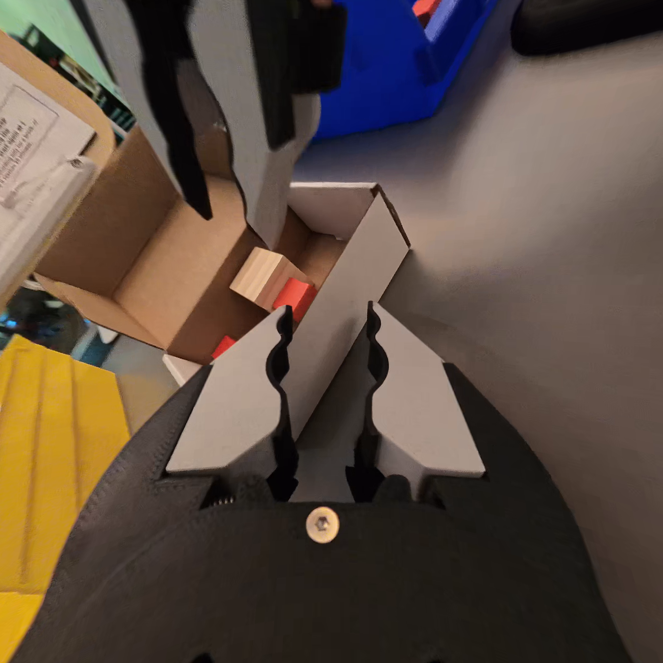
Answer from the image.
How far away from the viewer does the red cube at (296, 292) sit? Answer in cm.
18.1

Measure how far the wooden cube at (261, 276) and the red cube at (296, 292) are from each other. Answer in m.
0.027

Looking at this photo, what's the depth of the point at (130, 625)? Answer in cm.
4.0

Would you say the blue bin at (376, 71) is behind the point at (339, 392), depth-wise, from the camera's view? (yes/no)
yes

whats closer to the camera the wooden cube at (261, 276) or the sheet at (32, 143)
wooden cube

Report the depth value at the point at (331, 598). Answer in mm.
42

